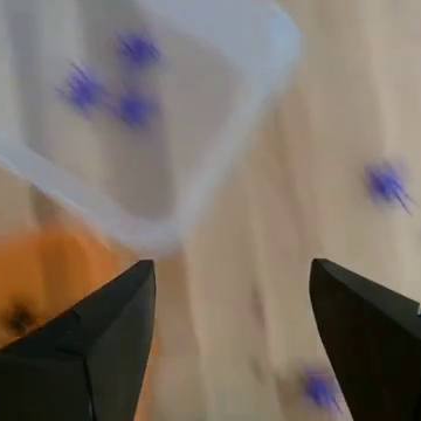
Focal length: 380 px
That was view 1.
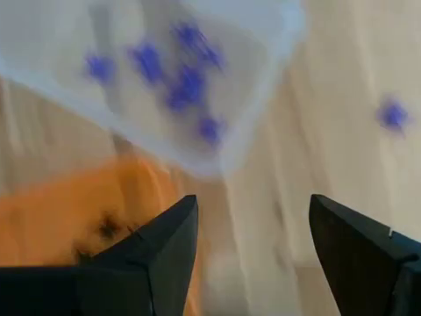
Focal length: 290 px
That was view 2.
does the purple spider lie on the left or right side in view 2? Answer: left
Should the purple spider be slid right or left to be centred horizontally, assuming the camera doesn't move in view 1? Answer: left
